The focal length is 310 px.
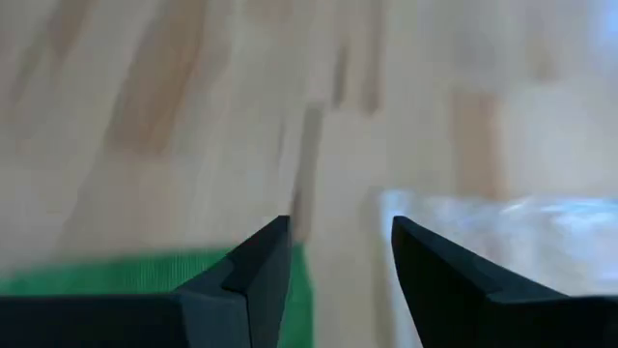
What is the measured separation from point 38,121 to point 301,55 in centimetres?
13.2

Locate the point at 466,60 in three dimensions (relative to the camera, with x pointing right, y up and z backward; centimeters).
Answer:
(10.2, 7.7, -20.8)

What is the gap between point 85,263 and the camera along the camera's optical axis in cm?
12.5

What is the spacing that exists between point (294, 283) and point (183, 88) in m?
0.111

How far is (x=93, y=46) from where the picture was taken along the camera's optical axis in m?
0.155

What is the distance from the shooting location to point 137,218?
5.30 inches

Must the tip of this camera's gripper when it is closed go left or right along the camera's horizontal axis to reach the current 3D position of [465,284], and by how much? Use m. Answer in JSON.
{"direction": "right", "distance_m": 0.020}

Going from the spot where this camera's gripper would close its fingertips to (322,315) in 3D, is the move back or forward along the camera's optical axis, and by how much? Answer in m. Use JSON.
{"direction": "forward", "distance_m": 0.028}

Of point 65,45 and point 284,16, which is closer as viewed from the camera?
point 65,45

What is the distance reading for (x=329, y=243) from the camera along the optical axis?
14.8cm

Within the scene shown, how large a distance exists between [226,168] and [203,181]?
12 mm

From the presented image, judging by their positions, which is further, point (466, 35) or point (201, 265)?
point (466, 35)

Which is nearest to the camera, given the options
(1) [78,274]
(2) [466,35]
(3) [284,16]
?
(1) [78,274]

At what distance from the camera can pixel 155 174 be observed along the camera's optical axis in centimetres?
14.2

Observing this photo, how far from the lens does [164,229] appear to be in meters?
0.135

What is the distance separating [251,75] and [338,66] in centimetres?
5.1

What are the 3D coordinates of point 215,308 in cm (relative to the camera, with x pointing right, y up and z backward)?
(-1.4, -1.9, -4.5)

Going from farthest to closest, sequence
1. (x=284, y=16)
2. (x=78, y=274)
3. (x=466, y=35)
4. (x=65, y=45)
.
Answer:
(x=466, y=35) → (x=284, y=16) → (x=65, y=45) → (x=78, y=274)

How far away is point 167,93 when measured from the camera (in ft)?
0.511

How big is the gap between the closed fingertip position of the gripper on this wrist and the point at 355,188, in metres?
0.054

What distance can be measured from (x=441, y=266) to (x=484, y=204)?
0.392 feet

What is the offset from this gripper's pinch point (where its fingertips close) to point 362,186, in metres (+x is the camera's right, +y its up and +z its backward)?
(0.014, 0.013, -0.053)

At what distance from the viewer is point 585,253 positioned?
0.573ft

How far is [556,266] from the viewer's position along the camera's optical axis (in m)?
0.167

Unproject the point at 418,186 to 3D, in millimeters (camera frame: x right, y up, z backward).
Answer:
(56, -6, -168)

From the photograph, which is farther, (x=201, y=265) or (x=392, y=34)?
(x=392, y=34)

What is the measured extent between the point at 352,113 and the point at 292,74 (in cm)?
4.0
